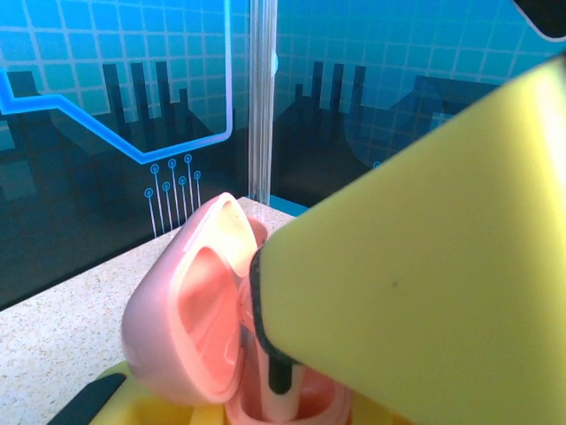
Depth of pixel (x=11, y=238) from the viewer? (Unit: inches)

In camera coordinates, pixel (x=11, y=238) has a depth of 17.6 in.

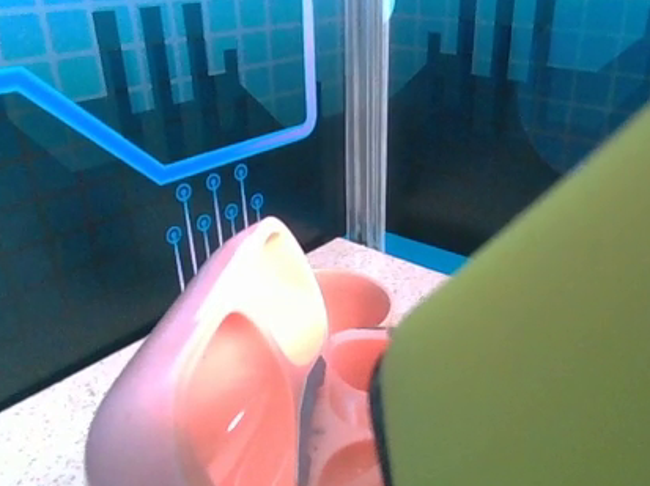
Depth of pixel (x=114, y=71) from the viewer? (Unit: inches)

In camera coordinates, pixel (x=114, y=71) has a depth of 20.7 in.

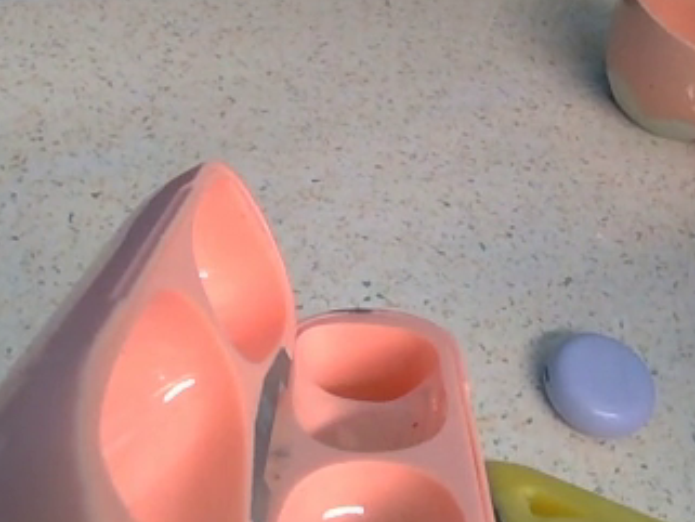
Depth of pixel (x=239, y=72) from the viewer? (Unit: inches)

In camera coordinates, pixel (x=239, y=72) has a depth of 19.1 in.

